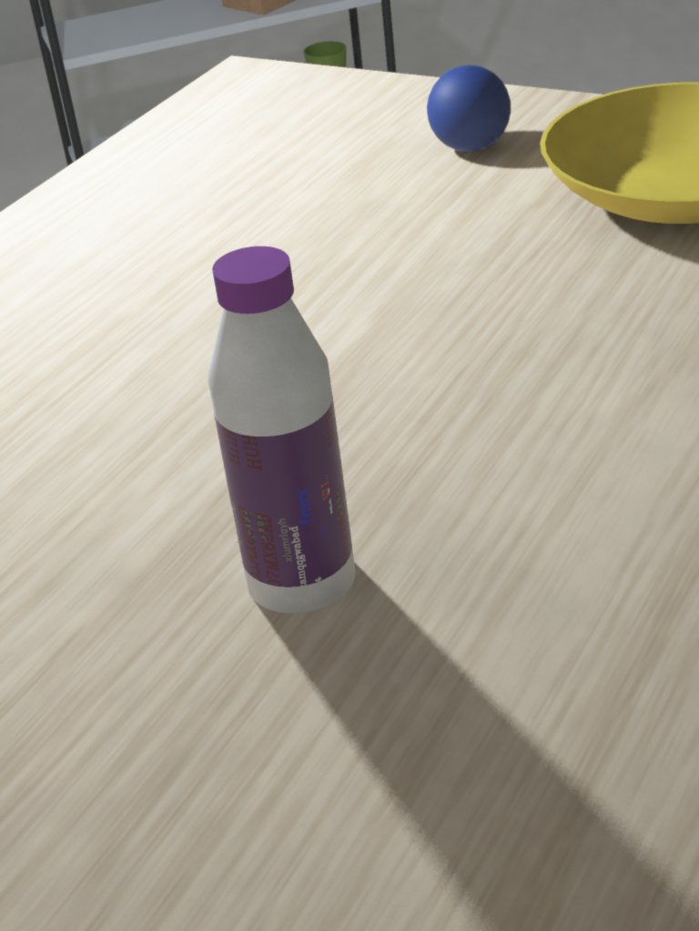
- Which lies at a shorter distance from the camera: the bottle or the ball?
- The bottle
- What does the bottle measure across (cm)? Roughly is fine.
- 5 centimetres
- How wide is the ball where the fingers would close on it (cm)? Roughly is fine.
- 6 centimetres
